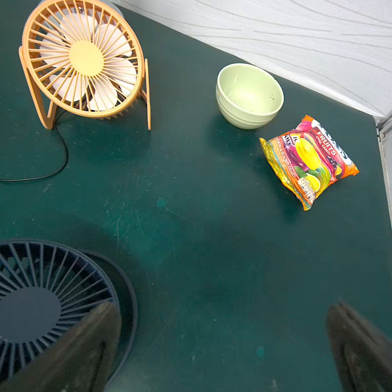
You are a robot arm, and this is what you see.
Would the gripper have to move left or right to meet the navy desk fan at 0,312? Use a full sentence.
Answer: Aligning the TCP with the navy desk fan at 0,312 requires a shift to the left.
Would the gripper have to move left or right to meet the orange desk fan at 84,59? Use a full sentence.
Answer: Aligning the TCP with the orange desk fan at 84,59 requires a shift to the left.
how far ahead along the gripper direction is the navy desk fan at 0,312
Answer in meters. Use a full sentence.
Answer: Along the tool axis, the navy desk fan at 0,312 sits beyond the tool tip by 0.033 meters.
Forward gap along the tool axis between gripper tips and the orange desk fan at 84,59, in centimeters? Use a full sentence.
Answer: Depth-wise, along the approach, the orange desk fan at 84,59 lies in front of the fingers by 25.4 centimeters.
